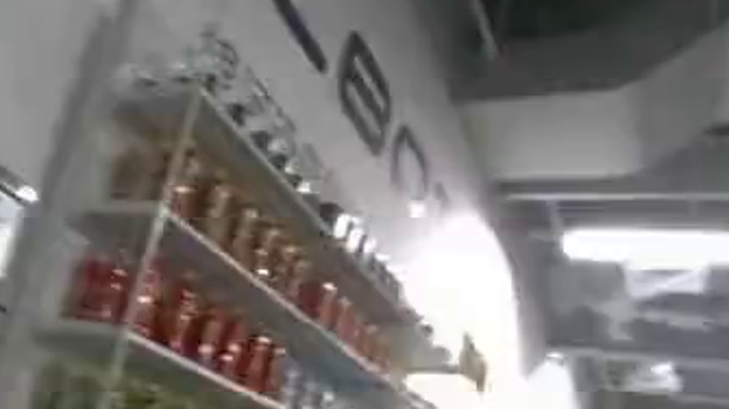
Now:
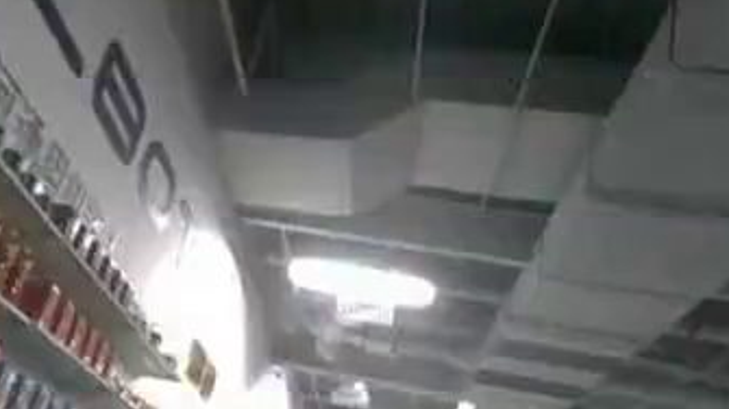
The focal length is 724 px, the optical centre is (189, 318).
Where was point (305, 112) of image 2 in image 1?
[570, 65]
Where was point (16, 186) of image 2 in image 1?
[286, 188]
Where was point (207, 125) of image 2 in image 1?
[454, 100]
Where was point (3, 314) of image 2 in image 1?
[285, 316]
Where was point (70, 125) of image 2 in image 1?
[319, 123]
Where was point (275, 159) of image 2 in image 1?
[538, 124]
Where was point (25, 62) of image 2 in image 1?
[273, 70]
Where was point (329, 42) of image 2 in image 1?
out of view
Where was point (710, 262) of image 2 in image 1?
out of view
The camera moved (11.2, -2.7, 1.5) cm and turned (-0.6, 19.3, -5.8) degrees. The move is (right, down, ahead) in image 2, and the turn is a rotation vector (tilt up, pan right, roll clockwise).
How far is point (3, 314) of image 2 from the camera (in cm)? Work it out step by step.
Same point in image 1: (285, 316)
Lens distortion: small
Corrected for the turn = (285, 316) rotated by (0.6, -19.3, 5.8) degrees = (39, 306)
Shift in x = 39 - 3 = 36 px
Pixels from centre = 39 - 189 = -150 px
Depth = (focal length * move right - pixels from centre * move ahead) / shift = (724 * 11.2 - (-150) * 1.5) / 36 = (8108.8 - (-225)) / 36 = 8333.8 / 36 = 231.5 cm
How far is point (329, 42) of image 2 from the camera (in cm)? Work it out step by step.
Same point in image 1: out of view, so can't triangulate
Depth: about 491.5 cm
